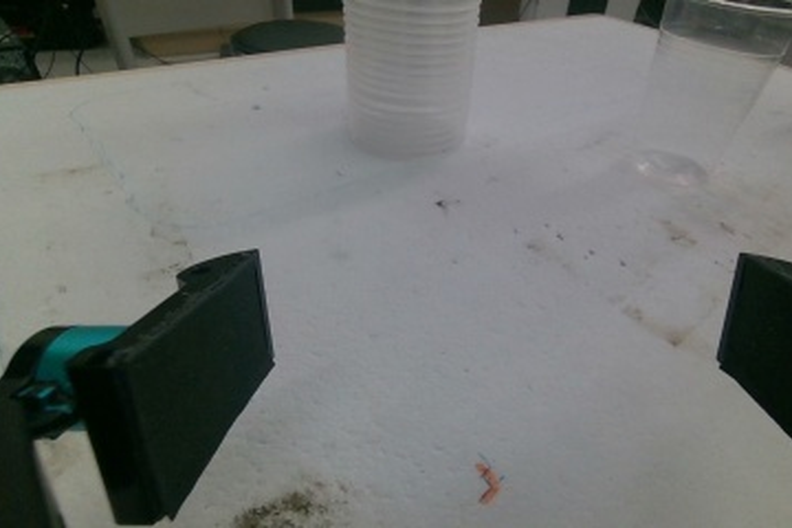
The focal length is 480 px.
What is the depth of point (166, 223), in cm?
20.2
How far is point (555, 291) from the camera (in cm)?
19.3
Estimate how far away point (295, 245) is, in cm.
19.9
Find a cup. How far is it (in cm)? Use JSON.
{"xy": [724, 38], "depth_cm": 22.7}
